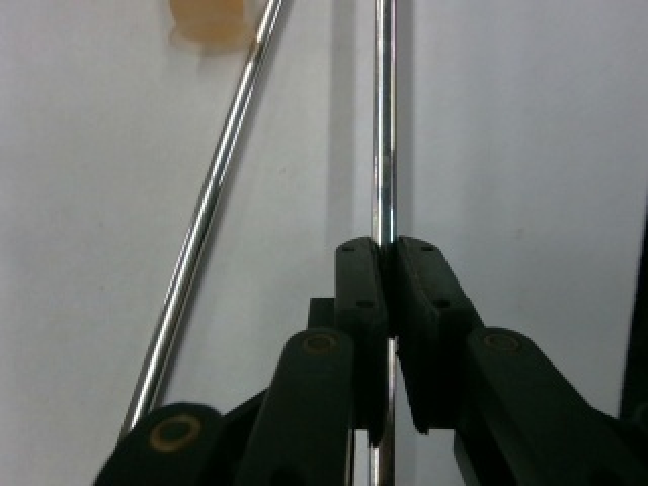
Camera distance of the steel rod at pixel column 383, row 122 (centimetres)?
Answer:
12.0 centimetres
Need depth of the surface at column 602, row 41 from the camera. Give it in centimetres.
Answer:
11.4 centimetres
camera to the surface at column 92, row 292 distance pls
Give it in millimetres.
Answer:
132 millimetres
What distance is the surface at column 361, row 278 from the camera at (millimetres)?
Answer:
84 millimetres
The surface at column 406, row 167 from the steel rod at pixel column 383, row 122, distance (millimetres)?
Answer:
14 millimetres
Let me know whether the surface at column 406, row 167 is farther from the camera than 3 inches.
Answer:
yes
